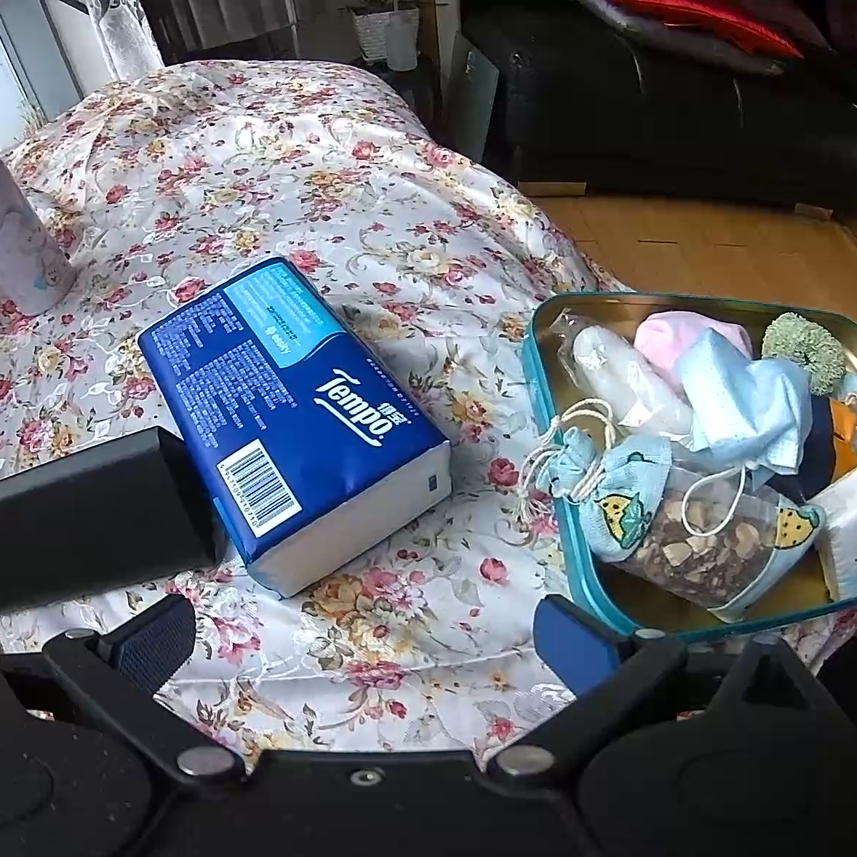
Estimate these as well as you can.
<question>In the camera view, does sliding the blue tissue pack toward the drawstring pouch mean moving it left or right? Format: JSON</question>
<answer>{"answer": "right"}</answer>
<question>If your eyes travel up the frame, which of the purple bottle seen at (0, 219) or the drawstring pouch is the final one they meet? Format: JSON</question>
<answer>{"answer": "the purple bottle"}</answer>
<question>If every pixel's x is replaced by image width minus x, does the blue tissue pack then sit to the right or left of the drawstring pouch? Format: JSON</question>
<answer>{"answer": "right"}</answer>
